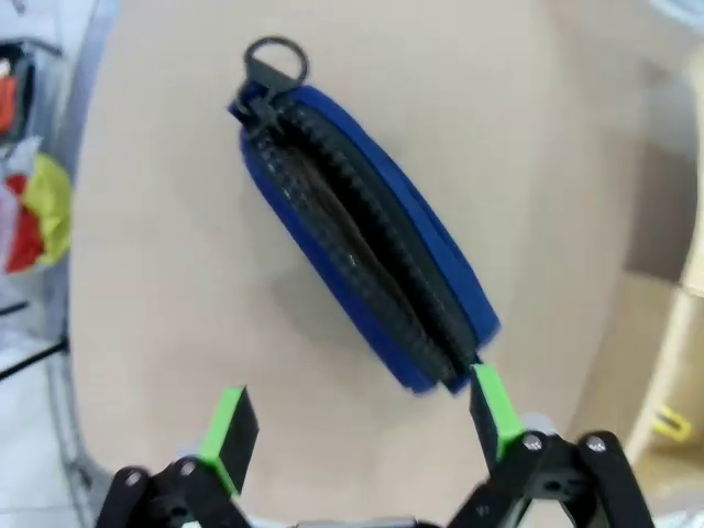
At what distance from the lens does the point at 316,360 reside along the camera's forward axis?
311mm

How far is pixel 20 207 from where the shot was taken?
35.66 inches

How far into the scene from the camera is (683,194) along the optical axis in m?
0.292

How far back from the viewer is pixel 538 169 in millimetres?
291

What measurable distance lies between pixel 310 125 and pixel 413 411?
241 mm

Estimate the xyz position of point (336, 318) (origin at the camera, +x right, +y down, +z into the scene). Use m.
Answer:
(-0.014, 0.037, 0.305)

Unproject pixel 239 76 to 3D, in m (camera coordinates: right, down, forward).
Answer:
(-0.089, -0.151, 0.278)

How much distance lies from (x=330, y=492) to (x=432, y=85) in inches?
14.33

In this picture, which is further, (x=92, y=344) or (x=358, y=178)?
(x=92, y=344)

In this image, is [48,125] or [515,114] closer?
[515,114]

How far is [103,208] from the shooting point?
0.292 metres

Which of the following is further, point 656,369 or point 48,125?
point 48,125

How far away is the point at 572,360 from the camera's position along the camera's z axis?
0.315 metres

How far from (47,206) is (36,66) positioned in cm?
59.1

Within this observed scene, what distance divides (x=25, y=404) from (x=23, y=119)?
3.379ft

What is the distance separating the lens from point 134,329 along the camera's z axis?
0.308 metres

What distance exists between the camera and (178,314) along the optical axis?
1.001 ft

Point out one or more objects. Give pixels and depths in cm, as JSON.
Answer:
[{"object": "pouch", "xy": [363, 235], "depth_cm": 21.0}]
